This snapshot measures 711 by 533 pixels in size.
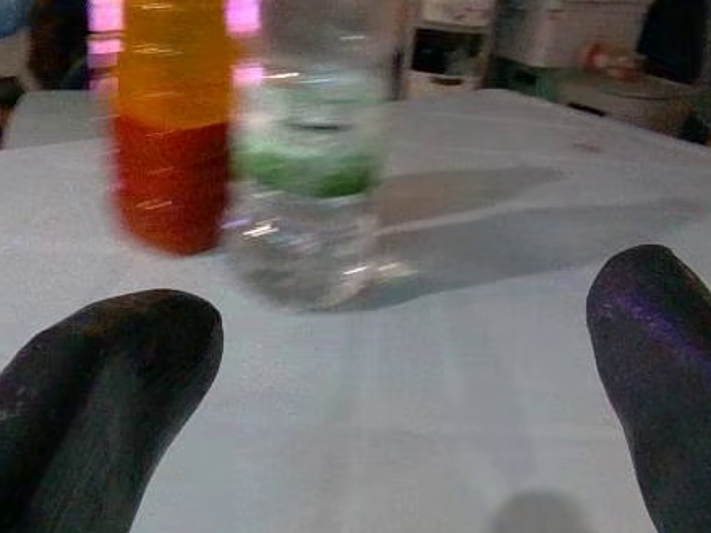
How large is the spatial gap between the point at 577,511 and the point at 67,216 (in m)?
0.26

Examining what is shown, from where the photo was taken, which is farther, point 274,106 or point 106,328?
point 274,106

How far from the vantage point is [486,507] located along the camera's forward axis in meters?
0.18

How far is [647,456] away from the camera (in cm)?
8.4

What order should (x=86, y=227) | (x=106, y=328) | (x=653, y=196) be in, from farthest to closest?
(x=653, y=196) → (x=86, y=227) → (x=106, y=328)

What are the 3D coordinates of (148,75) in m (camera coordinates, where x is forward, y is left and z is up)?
(0.255, 0.081, 0.075)

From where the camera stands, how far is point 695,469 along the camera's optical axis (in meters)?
0.07

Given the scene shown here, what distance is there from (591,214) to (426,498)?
0.28 metres

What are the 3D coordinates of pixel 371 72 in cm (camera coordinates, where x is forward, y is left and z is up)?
(22.0, -0.5, 6.5)

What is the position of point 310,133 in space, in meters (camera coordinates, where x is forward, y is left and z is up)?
(0.224, 0.016, 0.045)

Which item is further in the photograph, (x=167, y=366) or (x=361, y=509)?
(x=361, y=509)

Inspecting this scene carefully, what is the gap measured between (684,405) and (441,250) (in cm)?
26.1

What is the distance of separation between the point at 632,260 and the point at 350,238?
0.502 ft

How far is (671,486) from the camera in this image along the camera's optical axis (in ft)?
0.26

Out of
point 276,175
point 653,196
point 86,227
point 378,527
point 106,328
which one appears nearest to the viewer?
point 106,328

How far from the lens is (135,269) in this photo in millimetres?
280

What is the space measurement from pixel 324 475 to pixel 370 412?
34 millimetres

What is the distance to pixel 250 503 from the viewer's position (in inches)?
6.88

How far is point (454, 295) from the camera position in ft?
0.96

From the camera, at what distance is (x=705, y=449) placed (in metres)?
0.07

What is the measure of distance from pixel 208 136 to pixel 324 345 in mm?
98

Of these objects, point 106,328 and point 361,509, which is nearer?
point 106,328

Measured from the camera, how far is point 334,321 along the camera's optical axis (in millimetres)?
263
